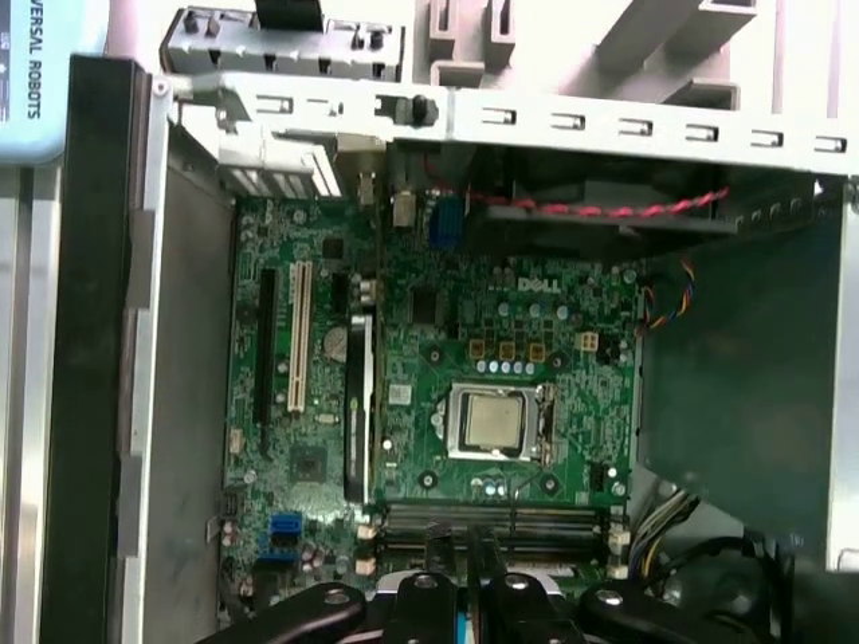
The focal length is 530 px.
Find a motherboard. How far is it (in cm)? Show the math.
Position in the image: (419, 383)
Opposite edges: (229, 400), (633, 408)
Apparent span = √((633 − 229)² + (408 − 400)²) = 404 px
True span ≈ 24.4 cm
Depth = focal length × true span / apparent span = 530 × 24.4 / 404 = 32.0 cm
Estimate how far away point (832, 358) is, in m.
0.19
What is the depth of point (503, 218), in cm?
17.8
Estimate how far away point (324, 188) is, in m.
0.27
